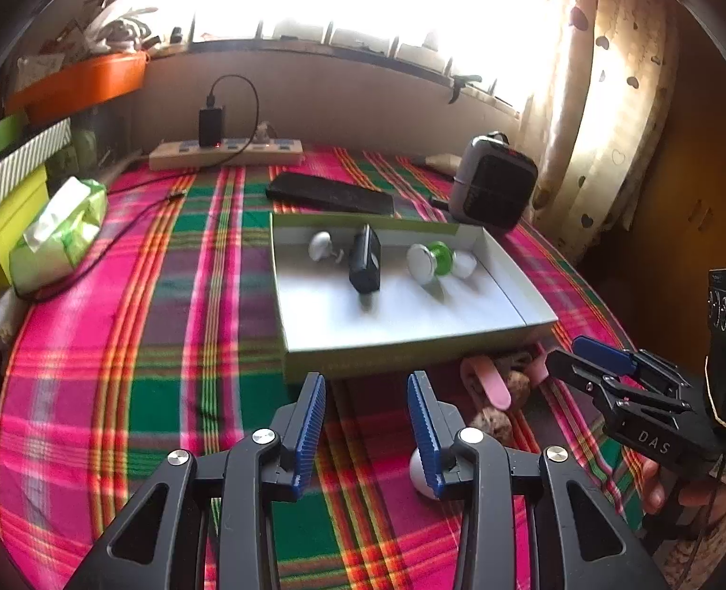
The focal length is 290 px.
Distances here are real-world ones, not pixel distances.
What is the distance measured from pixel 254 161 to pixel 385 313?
33.1 centimetres

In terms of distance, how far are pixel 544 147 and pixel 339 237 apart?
0.526 m

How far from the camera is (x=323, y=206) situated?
332 mm

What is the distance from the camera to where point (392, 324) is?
0.737ft

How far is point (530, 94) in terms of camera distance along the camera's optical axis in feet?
1.523

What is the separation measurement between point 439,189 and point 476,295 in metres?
0.294

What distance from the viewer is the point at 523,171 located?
336 mm

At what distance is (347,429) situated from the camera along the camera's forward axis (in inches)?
6.23

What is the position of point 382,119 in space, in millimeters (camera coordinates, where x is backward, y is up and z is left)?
(-549, 379, -41)

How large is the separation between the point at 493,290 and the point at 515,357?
0.313 ft

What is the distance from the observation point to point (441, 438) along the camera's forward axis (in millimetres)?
76

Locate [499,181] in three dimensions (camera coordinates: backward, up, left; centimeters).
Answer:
(-34.8, 15.6, -18.6)

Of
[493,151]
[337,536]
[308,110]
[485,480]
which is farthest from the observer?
[308,110]

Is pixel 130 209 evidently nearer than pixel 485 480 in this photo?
No

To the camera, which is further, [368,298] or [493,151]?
[493,151]

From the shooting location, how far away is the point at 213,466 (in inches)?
2.56

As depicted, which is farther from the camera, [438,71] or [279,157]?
[438,71]

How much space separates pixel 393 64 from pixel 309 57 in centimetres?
17.5

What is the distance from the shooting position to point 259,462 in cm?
6.5

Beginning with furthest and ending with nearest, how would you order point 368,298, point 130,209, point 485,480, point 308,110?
point 308,110 > point 130,209 > point 368,298 > point 485,480

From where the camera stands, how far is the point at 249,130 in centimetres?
48.7

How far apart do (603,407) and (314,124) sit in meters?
0.624

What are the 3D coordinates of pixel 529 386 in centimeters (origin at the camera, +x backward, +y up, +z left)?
(-17.6, -6.4, -11.8)
